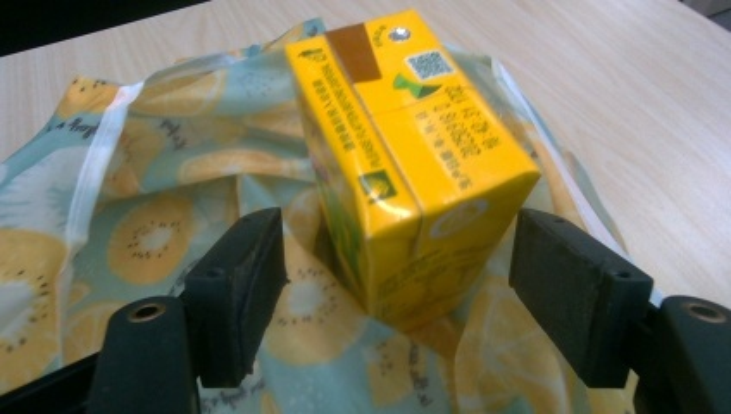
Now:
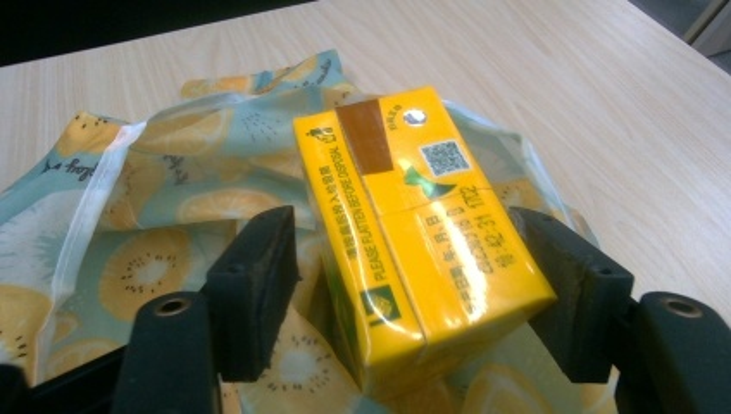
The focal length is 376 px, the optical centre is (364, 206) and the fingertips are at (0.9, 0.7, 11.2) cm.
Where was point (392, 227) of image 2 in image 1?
[384, 123]
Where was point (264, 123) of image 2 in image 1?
[259, 81]
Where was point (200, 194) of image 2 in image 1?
[199, 155]
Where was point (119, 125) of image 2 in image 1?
[117, 86]
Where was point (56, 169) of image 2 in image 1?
[59, 128]
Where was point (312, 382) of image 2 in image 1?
[321, 311]
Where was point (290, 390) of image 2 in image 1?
[300, 323]
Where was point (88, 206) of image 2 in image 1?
[94, 161]
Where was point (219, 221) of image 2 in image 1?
[219, 181]
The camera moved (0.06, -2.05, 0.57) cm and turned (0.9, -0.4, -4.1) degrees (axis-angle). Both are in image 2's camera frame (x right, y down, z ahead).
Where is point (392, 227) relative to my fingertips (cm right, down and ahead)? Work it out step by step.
Same point in image 1: (384, 123)
Lens distortion: small
With the camera's turn undone = (384, 123) rotated by (-0.9, 0.4, 4.1) degrees = (392, 131)
Parallax in y = 131 - 227 = -96 px
Pixels from centre = 131 - 206 = -75 px
Depth = (focal length · move down - pixels from centre · move ahead) / parallax = (376 · (-2.05) - (-75) · 0.57) / (-96) = (-770.8 - (-42.75)) / (-96) = -728.05 / (-96) = 7.6 cm
Right of the camera = (x - centre x) · depth / focal length = (392 - 364) · 7.6 / 376 = 0.6 cm
Down from the camera = (y - centre y) · depth / focal length = (227 - 206) · 7.6 / 376 = 0.4 cm
Offset = (right, down, depth) - fingertips = (0.6, 0.4, 7.6) - (0.9, 0.7, 11.2) = (-0.3, -0.3, -3.6) cm
Between the fingers? maybe
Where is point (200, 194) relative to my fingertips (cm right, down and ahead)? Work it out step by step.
Same point in image 1: (199, 155)
Lens distortion: small
With the camera's turn undone = (199, 155) rotated by (-0.9, 0.4, 4.1) degrees = (206, 150)
Parallax in y = 150 - 194 = -44 px
Pixels from centre = 150 - 206 = -56 px
Depth = (focal length · move down - pixels from centre · move ahead) / parallax = (376 · (-2.05) - (-56) · 0.57) / (-44) = (-770.8 - (-31.92)) / (-44) = -738.88 / (-44) = 16.8 cm
Right of the camera = (x - centre x) · depth / focal length = (200 - 364) · 16.8 / 376 = -7.3 cm
Down from the camera = (y - centre y) · depth / focal length = (194 - 206) · 16.8 / 376 = -0.5 cm
Offset = (right, down, depth) - fingertips = (-7.3, -0.5, 16.8) - (0.9, 0.7, 11.2) = (-8.2, -1.2, 5.6) cm
Between the fingers? no
